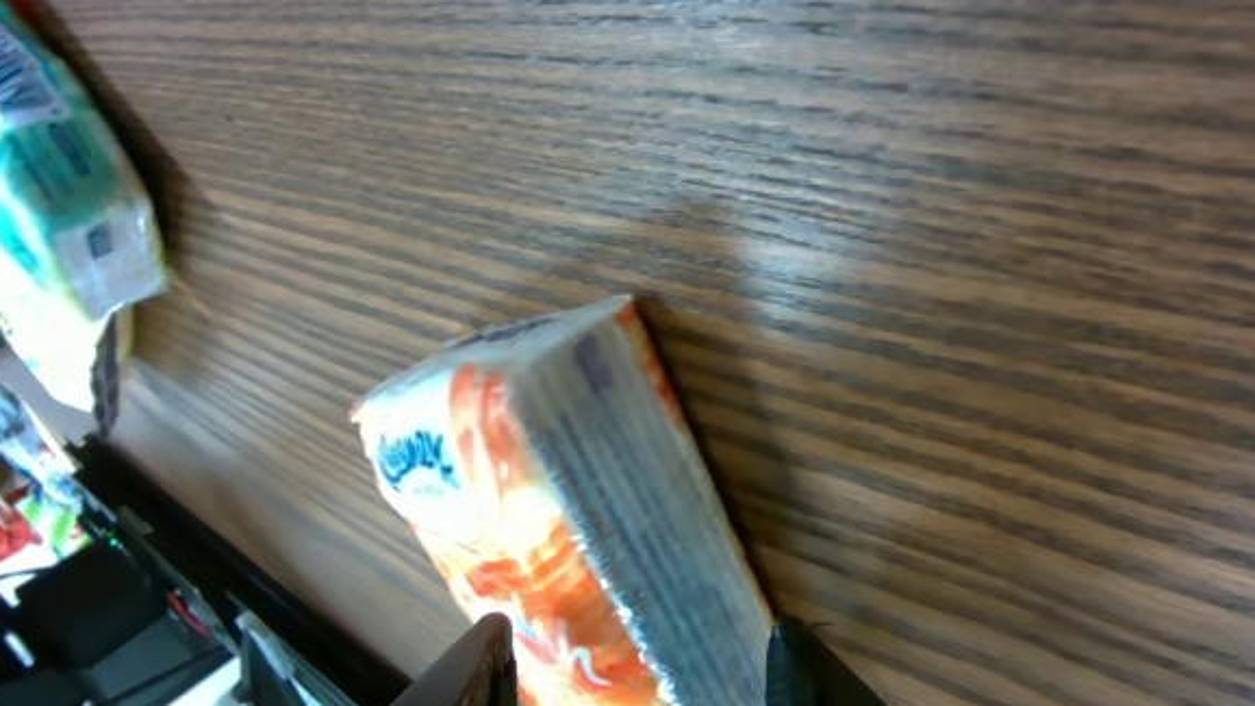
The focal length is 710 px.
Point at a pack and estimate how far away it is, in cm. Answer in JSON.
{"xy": [572, 544], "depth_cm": 8.7}
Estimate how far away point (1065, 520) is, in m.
0.074
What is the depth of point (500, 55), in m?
0.088
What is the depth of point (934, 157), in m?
0.064
